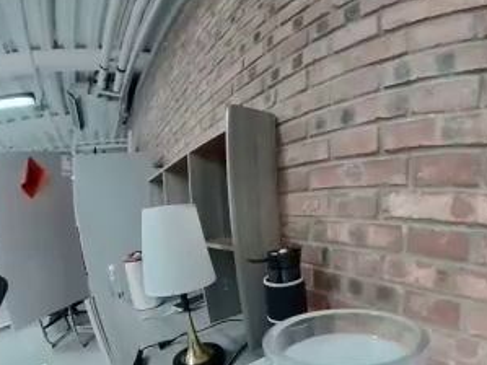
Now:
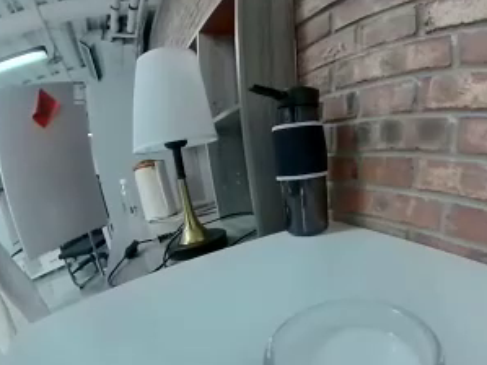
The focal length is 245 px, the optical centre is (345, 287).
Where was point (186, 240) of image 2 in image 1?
[191, 361]
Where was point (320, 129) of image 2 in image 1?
[301, 284]
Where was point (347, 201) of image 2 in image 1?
hidden
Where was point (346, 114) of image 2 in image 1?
[320, 262]
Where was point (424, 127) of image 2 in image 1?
[380, 291]
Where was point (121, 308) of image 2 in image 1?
out of view
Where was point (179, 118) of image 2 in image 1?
[187, 271]
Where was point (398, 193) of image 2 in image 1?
hidden
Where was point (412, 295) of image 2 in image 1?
out of view
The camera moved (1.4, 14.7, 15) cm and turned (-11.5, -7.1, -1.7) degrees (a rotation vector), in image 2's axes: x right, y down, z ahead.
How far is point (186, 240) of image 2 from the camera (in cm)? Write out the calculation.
Same point in image 1: (191, 361)
Lens distortion: too large to triangulate
Depth ≈ 43.7 cm
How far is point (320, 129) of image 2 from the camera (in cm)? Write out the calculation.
Same point in image 1: (301, 284)
Lens distortion: too large to triangulate
Depth ≈ 36.0 cm
